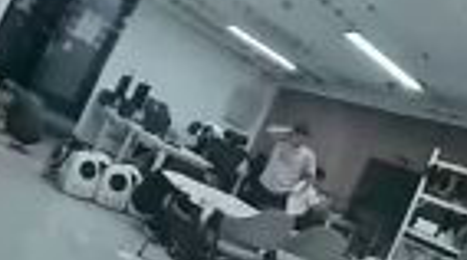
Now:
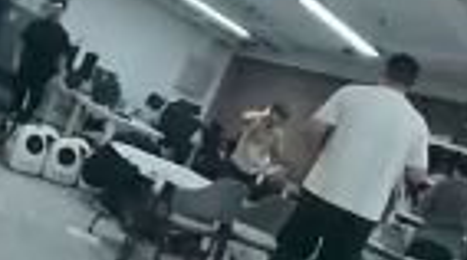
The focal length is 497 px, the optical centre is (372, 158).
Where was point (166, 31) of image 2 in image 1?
[215, 63]
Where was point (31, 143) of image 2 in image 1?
[84, 168]
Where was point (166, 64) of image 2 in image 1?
[215, 95]
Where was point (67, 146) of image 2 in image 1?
[118, 172]
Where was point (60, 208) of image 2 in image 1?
[111, 232]
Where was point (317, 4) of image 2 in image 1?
[362, 39]
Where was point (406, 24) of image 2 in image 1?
[449, 59]
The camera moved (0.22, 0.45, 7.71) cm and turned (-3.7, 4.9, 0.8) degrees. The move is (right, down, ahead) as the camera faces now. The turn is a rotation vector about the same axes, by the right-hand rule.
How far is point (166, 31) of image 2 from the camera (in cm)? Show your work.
Same point in image 1: (215, 63)
Lens distortion: too large to triangulate
Estimated depth ≈ 490.4 cm
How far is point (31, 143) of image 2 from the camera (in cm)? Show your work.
Same point in image 1: (84, 168)
Lens distortion: too large to triangulate
Estimated depth ≈ 371.9 cm
